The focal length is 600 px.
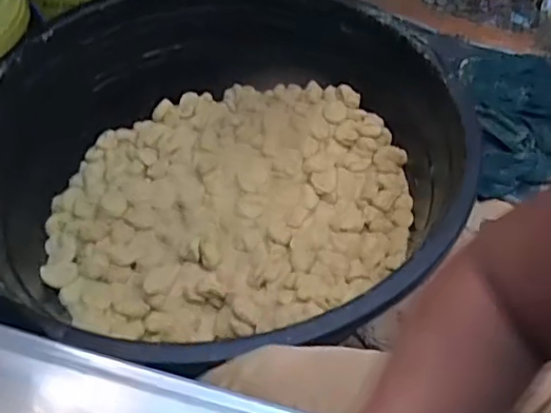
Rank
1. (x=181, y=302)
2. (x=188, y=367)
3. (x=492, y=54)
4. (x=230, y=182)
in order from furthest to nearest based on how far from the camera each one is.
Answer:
(x=492, y=54)
(x=230, y=182)
(x=181, y=302)
(x=188, y=367)

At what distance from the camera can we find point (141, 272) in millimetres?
905

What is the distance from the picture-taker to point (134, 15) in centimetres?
103.4

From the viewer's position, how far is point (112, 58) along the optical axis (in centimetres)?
108.1

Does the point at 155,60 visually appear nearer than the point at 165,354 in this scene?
No

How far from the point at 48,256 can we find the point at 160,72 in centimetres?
38.9

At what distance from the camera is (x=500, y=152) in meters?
1.06

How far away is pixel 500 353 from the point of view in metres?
0.35

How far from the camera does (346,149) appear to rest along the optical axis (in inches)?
40.08

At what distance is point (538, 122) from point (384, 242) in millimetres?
443

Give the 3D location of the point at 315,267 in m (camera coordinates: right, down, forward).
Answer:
(0.061, 0.087, 0.874)

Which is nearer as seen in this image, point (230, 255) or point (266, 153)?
point (230, 255)

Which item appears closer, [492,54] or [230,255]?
[230,255]

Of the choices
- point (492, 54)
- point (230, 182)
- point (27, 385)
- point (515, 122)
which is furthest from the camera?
point (492, 54)

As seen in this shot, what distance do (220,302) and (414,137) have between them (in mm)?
431

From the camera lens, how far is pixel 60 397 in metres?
0.46

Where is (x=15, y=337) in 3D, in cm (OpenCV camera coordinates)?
(-19.4, 9.9, 49.2)

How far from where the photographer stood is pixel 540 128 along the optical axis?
1.09 m

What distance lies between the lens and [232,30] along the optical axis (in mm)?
1093

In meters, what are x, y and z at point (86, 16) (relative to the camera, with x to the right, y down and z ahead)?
(-0.298, -0.309, 1.015)

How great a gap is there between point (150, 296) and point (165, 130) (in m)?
0.34

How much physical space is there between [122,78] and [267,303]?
1.694ft

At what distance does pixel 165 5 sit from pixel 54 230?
1.343 feet
